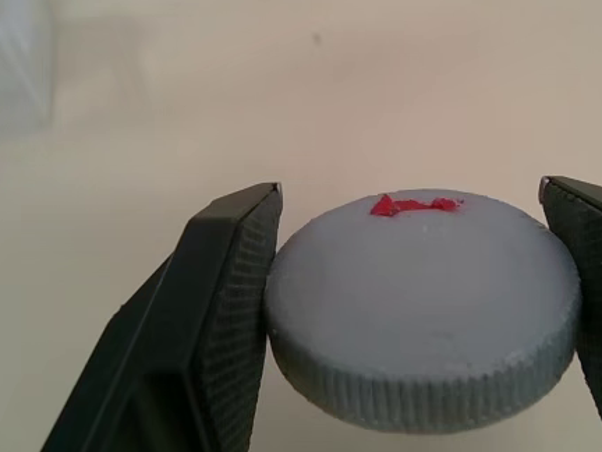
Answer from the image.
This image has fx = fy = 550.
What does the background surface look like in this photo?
It is a plain, pale beige surface that looks blurry.
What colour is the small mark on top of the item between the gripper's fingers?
The mark is red.
Compared to 3 inches, is the lid at (422, 304) wider? Write 1 for yes and 0 for no.
0
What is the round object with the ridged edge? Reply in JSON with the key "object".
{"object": "lid"}
What distance is the lid at (422, 304) from the camera at? A rough figure will do. Tell me briefly.
It's 3 inches away.
